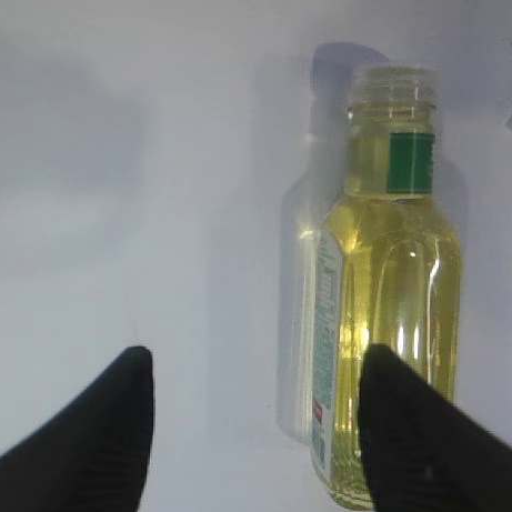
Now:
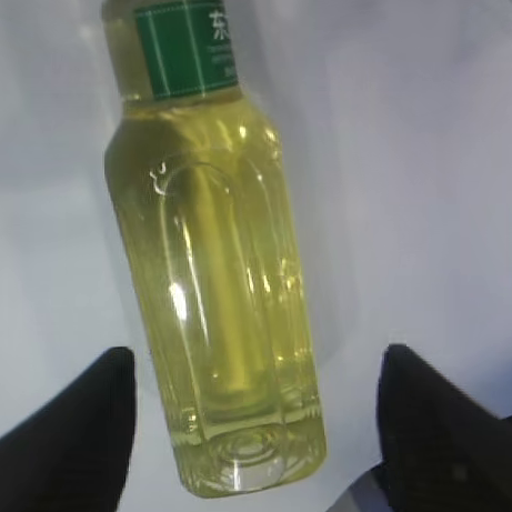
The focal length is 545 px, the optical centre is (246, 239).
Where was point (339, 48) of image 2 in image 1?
[474, 182]
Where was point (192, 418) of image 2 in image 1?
[354, 437]
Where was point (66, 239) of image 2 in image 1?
[248, 284]
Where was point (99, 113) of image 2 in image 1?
[298, 195]
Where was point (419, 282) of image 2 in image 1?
[504, 370]
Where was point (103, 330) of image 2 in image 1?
[256, 364]
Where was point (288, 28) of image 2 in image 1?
[442, 162]
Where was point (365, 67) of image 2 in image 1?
[490, 199]
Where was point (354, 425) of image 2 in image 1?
hidden
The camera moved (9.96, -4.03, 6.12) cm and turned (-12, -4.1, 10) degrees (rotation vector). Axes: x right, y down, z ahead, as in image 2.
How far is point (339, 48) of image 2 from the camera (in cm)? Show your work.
Match in image 1: (474, 182)
Lens distortion: small
With the camera's turn undone = (474, 182) rotated by (12, 4.1, -10) degrees = (510, 12)
Parallax in x = 510 - 339 = 171 px
Pixels from centre = 510 - 246 = 264 px
Depth = (focal length · move right - pixels from centre · move ahead) / parallax = (545 · 9.96 - 264 · 6.12) / 171 = (5428.2 - 1615.68) / 171 = 3812.52 / 171 = 22.3 cm
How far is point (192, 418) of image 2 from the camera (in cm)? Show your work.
Match in image 1: (354, 437)
Lens distortion: small
With the camera's turn undone = (354, 437) rotated by (12, 4.1, -10) degrees = (411, 294)
Parallax in x = 411 - 192 = 219 px
Pixels from centre = 411 - 246 = 165 px
Depth = (focal length · move right - pixels from centre · move ahead) / parallax = (545 · 9.96 - 165 · 6.12) / 219 = (5428.2 - 1009.8) / 219 = 4418.4 / 219 = 20.2 cm
